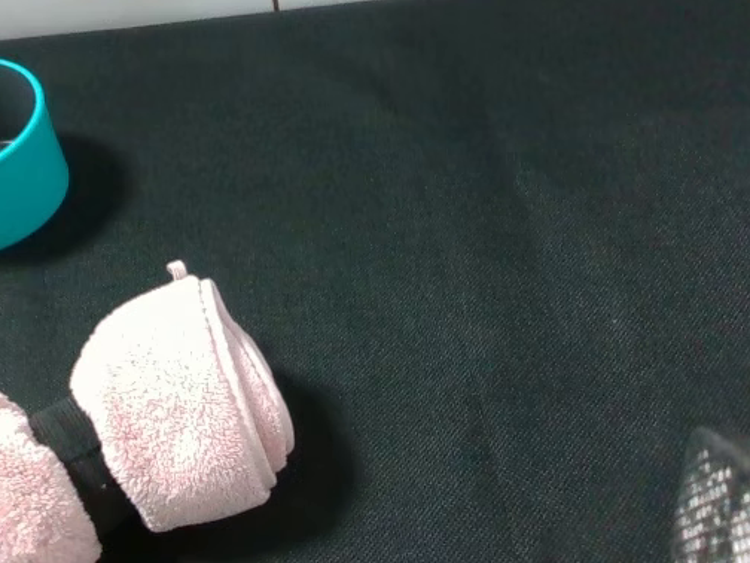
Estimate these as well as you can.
1. Can you estimate how wide the pink towel @ <173, 383> actually is? Reply in plain English.
Just about 76mm.
2. From where this photo was taken, how far away is the pink towel @ <173, 383>? Reply in plain English.
Roughly 364mm.
